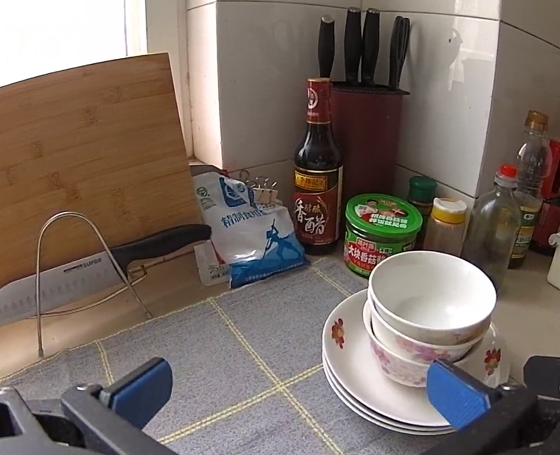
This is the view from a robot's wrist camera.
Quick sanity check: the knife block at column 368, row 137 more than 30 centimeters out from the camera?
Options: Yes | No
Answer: Yes
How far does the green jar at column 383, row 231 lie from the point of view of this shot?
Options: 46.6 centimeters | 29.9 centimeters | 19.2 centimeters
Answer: 46.6 centimeters
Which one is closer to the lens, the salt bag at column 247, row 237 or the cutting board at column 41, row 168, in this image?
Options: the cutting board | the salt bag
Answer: the cutting board
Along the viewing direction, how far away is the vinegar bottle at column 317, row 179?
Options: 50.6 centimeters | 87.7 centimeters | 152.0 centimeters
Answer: 50.6 centimeters
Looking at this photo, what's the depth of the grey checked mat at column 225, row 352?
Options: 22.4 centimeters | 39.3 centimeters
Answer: 39.3 centimeters
